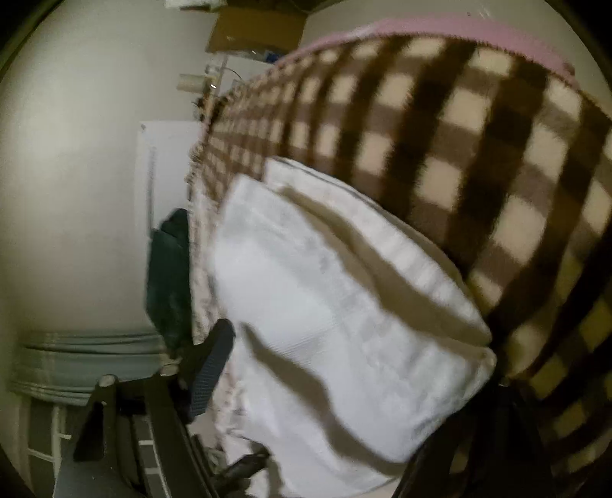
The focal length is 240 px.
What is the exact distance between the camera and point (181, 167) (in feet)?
5.610

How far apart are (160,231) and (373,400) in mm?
2040

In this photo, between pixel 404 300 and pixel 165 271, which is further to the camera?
pixel 165 271

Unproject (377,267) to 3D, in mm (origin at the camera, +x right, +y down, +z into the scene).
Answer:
(27, 3, 86)

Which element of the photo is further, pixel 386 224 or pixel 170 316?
pixel 170 316

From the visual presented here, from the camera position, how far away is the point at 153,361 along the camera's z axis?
2.031m

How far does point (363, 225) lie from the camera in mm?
91

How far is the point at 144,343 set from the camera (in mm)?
2087

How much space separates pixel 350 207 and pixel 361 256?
0.021m

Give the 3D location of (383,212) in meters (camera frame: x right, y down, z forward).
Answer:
(0.030, -0.018, 0.086)

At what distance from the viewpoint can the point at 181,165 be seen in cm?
170.3

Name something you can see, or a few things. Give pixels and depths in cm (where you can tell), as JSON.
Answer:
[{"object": "white pants", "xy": [328, 313], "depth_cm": 10.3}, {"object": "dark green cloth", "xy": [168, 268], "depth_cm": 156.5}, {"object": "pale wall", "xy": [84, 184]}, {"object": "brown checked blanket", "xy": [477, 153]}, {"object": "cardboard box", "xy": [256, 30]}]

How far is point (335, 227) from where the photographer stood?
4.14 inches

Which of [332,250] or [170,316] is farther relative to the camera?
[170,316]

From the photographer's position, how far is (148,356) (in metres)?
2.030

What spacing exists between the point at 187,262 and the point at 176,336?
0.551 meters

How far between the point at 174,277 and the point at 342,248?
1.698 m

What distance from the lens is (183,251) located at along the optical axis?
4.925 ft
